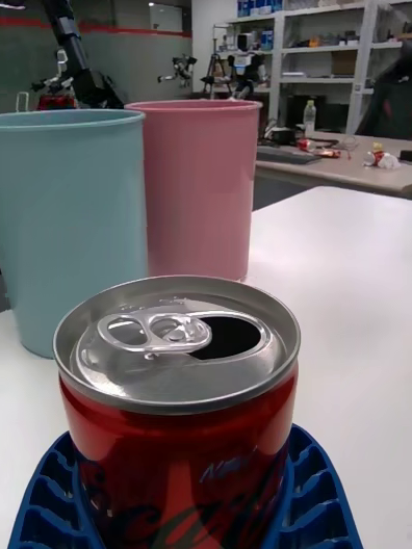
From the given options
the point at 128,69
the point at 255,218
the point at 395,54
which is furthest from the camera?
the point at 128,69

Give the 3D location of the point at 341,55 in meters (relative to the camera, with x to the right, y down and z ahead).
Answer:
(2.052, -3.311, 6.430)

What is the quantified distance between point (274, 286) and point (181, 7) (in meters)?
8.261

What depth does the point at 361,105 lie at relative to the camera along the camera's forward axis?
643.7 centimetres

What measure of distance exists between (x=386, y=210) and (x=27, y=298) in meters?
0.739

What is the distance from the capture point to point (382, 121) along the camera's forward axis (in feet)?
9.703

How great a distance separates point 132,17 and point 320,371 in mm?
7951

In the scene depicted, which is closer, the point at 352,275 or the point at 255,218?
the point at 352,275

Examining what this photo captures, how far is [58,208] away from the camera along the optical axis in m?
0.332

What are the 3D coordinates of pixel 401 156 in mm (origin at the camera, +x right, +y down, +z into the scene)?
(844, -509, 1829)

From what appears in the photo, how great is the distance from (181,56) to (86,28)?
174.5 cm

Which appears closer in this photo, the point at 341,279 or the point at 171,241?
the point at 171,241

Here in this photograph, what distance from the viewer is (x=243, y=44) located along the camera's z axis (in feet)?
18.084

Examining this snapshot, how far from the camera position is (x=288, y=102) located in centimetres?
719.1

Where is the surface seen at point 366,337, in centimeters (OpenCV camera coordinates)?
(17.3, 6.8, 44.5)

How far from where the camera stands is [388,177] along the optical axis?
1.528m

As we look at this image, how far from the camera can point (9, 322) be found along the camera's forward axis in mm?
471

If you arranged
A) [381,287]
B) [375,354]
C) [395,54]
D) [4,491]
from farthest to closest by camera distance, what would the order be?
[395,54] > [381,287] > [375,354] > [4,491]

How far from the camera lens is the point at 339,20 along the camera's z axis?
6.368m

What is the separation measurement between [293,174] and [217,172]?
1320 mm

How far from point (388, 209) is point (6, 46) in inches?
276.83

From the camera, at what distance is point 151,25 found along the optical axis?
7.108 metres

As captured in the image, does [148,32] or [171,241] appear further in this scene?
[148,32]
